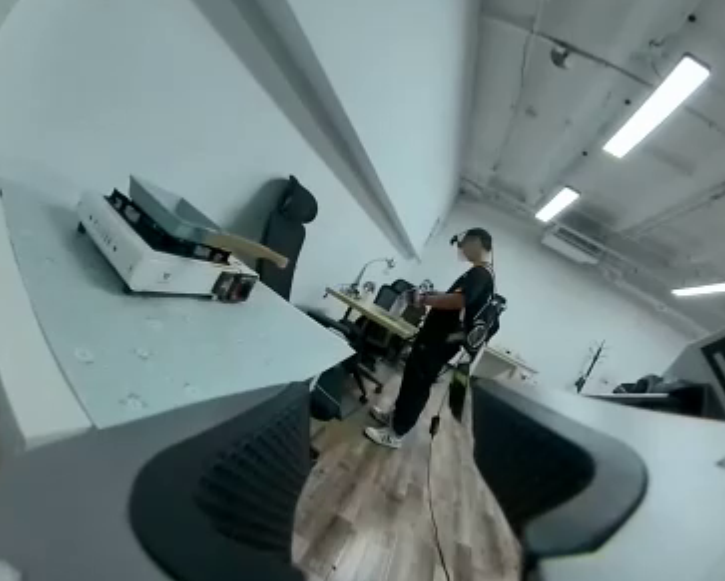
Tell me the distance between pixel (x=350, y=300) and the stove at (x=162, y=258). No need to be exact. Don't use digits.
One hundred fifty-nine centimetres

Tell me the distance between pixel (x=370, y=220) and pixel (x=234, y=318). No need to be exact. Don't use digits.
Two hundred two centimetres

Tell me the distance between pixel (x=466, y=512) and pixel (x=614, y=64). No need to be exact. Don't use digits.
Three hundred seventeen centimetres

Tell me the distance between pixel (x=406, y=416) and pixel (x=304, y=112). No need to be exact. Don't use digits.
One hundred eighty-six centimetres

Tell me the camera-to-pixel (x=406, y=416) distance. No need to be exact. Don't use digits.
One hundred ninety-six centimetres

